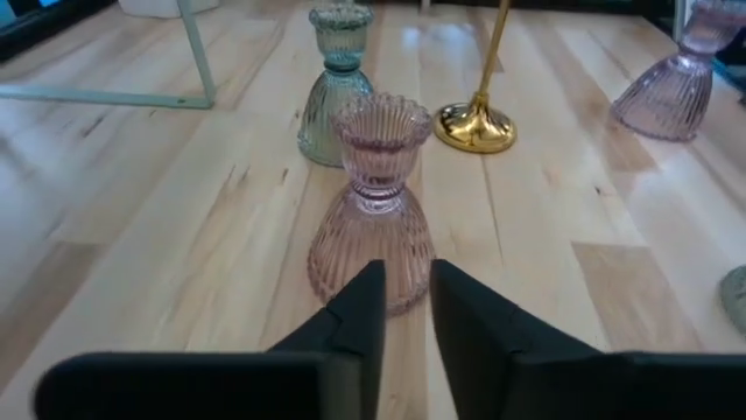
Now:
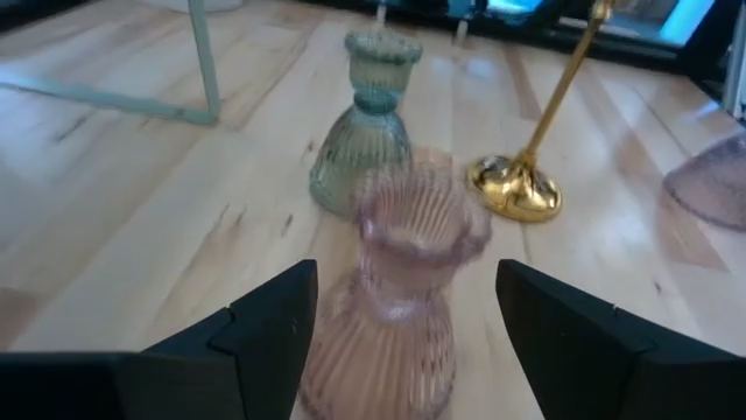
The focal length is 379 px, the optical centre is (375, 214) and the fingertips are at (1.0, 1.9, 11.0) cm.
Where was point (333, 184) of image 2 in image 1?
[318, 139]
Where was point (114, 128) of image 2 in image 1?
[129, 121]
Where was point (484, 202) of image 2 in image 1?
[449, 141]
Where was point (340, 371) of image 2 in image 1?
[343, 263]
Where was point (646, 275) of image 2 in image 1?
[588, 182]
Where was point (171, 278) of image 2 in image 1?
[197, 223]
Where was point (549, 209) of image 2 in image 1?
[504, 137]
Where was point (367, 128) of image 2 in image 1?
[338, 89]
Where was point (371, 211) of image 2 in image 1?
[348, 126]
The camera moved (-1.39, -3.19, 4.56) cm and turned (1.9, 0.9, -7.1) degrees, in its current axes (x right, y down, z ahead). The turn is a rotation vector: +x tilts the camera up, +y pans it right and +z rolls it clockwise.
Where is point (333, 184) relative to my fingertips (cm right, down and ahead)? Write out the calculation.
In image 1: (318, 139)
Lens distortion: small
With the camera's turn undone = (318, 139) rotated by (-1.9, -0.9, 7.1) degrees = (321, 145)
Disparity in y = 145 − 184 = -39 px
Pixels from centre = 145 − 214 = -69 px
Depth = (focal length × move down − pixels from centre × move ahead) / disparity = (379 × (-3.19) − (-69) × 4.56) / (-39) = (-1209.01 − (-314.64)) / (-39) = -894.37 / (-39) = 22.9 cm
Right of the camera = (x − centre x) × depth / focal length = (333 − 375) × 22.9 / 379 = -2.5 cm
Down from the camera = (y − centre y) × depth / focal length = (184 − 214) × 22.9 / 379 = -1.8 cm
From the fingertips = (right, down, depth) − fingertips = (-2.5, -1.8, 22.9) − (1.0, 1.9, 11.0) = (-3.5, -3.7, 11.9) cm
Would closing now pinch that exact spot? no
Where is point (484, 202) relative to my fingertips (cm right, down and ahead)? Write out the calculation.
In image 1: (449, 141)
Lens distortion: small
With the camera's turn undone = (449, 141) rotated by (-1.9, -0.9, 7.1) degrees = (450, 163)
Disparity in y = 163 − 202 = -39 px
Pixels from centre = 163 − 214 = -51 px
Depth = (focal length × move down − pixels from centre × move ahead) / disparity = (379 × (-3.19) − (-51) × 4.56) / (-39) = (-1209.01 − (-232.56)) / (-39) = -976.45 / (-39) = 25.0 cm
Right of the camera = (x − centre x) × depth / focal length = (484 − 375) × 25.0 / 379 = 7.2 cm
Down from the camera = (y − centre y) × depth / focal length = (202 − 214) × 25.0 / 379 = -0.8 cm
From the fingertips = (right, down, depth) − fingertips = (7.2, -0.8, 25.0) − (1.0, 1.9, 11.0) = (6.2, -2.7, 14.0) cm
Would closing now pinch that exact spot? no
